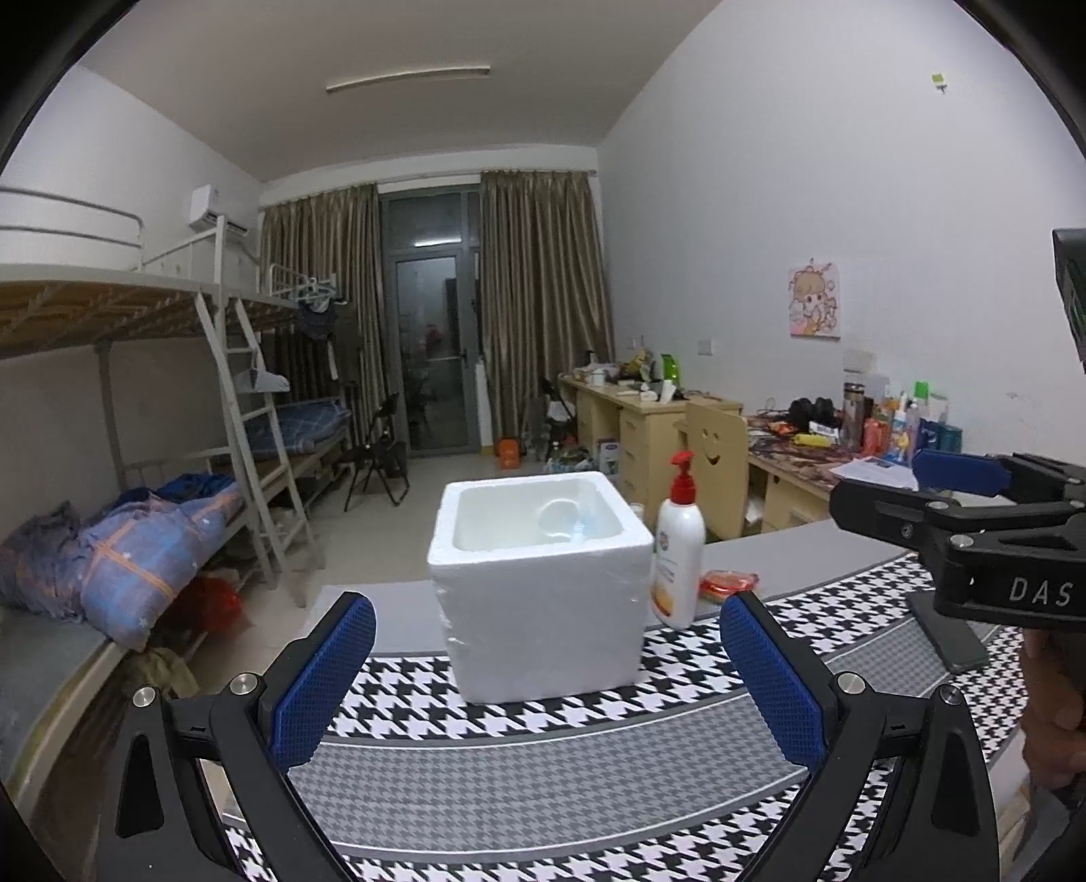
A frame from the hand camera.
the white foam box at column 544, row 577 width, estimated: 0.167 m
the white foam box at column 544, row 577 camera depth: 0.306 m
